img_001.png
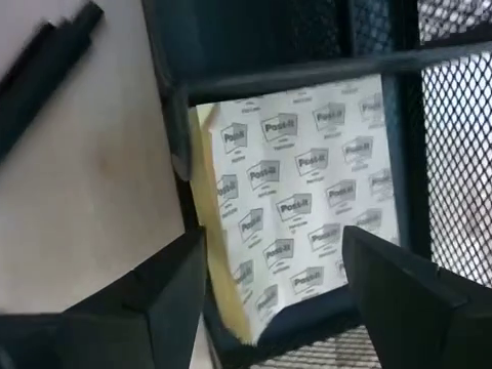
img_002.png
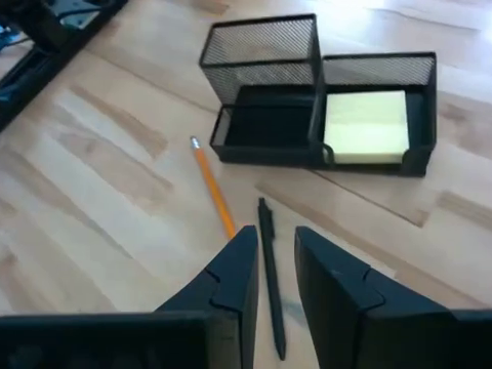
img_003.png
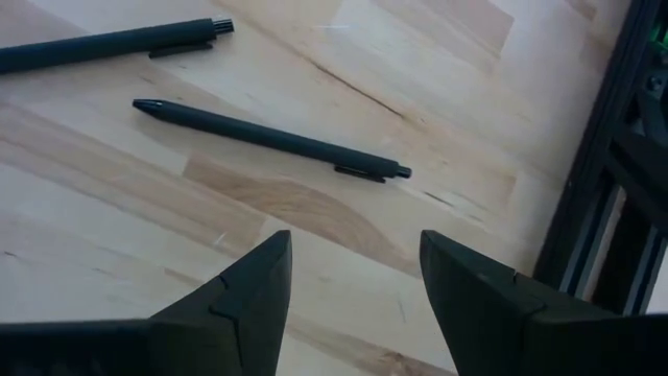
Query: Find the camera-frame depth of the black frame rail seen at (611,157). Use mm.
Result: 209 millimetres
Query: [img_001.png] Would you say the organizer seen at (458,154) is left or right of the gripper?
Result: right
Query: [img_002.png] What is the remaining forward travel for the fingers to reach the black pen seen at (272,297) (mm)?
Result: 146 millimetres
